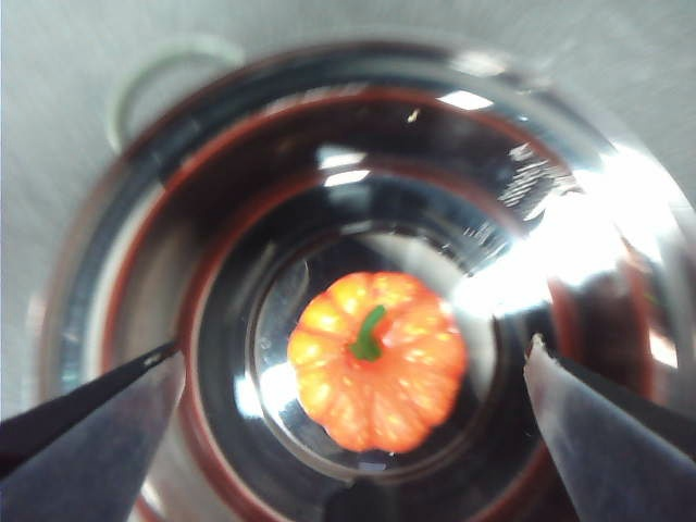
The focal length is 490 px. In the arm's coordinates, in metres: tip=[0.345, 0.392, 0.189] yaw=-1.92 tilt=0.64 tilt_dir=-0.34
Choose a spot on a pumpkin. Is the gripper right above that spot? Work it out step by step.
Pumpkin: pixel (376, 361)
Going straight down, the gripper lands at: (355, 367)
Offset right in the image ≈ 0.009 m
Offset up in the image ≈ 0.002 m
Image right, in the arm's axes = (cos(yaw), sin(yaw)) = (cos(-1.92), sin(-1.92)) = (-0.342, -0.940)
Image up, in the arm's axes = (-sin(yaw), cos(yaw)) = (0.940, -0.342)
Move = offset right × image right + offset up × image up = 0.009 × (-0.342, -0.940) + 0.002 × (0.940, -0.342) = (-0.001, -0.009) m
New position = tip + move = (0.345, 0.392) + (-0.001, -0.009) = (0.344, 0.383) m
Distance to move = √((-0.001)² + (-0.009)²) = 0.009 m
Lined up (within 0.02 m)? 0.009 < 0.02, so yes
